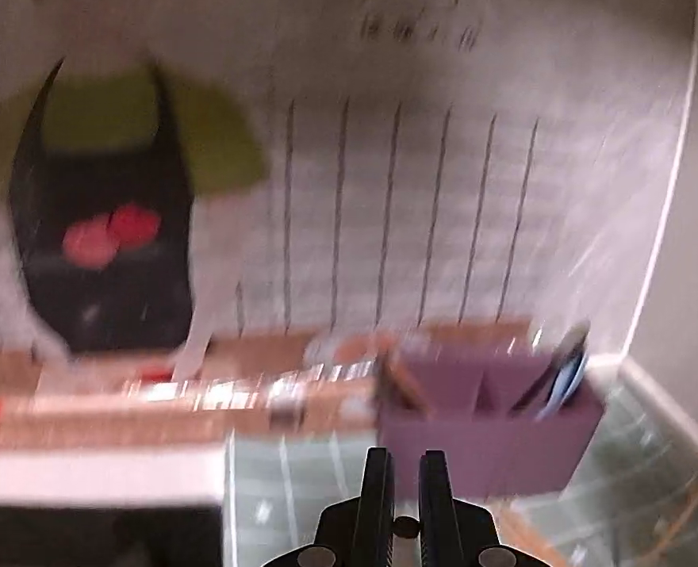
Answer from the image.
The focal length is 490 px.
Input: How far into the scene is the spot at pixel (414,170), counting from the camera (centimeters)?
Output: approx. 38.3 cm
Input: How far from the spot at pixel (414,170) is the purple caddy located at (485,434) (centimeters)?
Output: approx. 21.4 cm
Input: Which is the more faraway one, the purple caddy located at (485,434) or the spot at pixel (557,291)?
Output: the spot at pixel (557,291)
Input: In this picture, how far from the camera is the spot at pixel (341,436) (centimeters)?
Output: approx. 45.9 cm
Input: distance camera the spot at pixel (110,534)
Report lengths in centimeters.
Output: approx. 33.2 cm
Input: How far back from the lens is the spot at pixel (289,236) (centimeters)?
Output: approx. 38.8 cm
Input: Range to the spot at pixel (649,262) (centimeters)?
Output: approx. 46.3 cm
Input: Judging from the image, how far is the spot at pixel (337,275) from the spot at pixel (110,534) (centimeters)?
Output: approx. 29.4 cm
